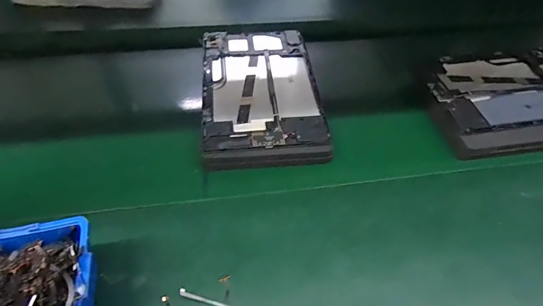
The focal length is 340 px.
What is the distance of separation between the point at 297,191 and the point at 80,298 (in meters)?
0.22

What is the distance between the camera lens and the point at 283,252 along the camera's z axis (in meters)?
0.33

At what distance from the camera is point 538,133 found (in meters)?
0.43

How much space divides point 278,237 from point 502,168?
0.29 metres

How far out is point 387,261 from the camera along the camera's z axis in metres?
0.34

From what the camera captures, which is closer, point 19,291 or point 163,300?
point 19,291

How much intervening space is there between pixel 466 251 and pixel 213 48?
431 millimetres

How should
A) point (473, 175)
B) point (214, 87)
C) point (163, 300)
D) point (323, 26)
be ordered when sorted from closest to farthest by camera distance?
point (163, 300) < point (473, 175) < point (214, 87) < point (323, 26)

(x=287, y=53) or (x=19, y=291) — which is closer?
(x=19, y=291)

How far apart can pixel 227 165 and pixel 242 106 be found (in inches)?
3.58

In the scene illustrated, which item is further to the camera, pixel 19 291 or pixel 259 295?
pixel 259 295

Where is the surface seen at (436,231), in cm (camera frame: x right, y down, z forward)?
(18.0, 8.6, 35.8)

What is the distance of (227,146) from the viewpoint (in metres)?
0.39

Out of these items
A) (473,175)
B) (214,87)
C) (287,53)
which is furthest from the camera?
(287,53)

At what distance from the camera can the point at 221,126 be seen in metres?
0.41

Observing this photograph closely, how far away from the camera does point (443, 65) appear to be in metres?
0.51

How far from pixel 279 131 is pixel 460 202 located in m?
0.22

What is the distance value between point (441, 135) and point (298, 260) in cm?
25.0

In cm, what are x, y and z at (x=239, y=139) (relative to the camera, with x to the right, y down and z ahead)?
(-3.7, -1.6, 40.0)

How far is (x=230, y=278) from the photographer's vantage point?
313 millimetres

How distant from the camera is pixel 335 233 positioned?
0.35 m

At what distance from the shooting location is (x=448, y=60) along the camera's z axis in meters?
0.51

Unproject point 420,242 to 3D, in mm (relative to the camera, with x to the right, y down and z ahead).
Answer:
(158, 95, 349)
